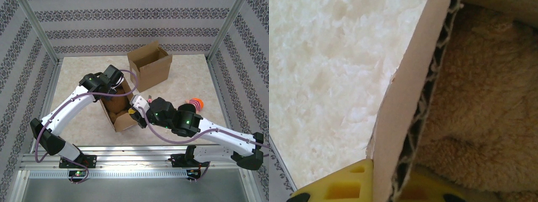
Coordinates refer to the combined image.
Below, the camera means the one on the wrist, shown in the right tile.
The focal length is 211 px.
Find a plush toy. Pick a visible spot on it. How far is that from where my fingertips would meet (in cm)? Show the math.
Where the fingertips would meet: pixel (376, 171), depth ~ 9.4 cm
Plush toy: pixel (485, 109), depth ~ 13.4 cm
Ahead = object depth - fingertip depth = 13.4 - 9.4 = 4.0 cm
Right of the fingertips ~ 7.0 cm
Down from the fingertips ~ -2.5 cm
Distance = sqrt(ahead**2 + right**2 + down**2) = sqrt(4.0**2 + 7.0**2 + (-2.5)**2) = 8.4 cm
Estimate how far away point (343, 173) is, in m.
0.077
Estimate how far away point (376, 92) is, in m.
0.372
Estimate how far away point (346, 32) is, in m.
0.397
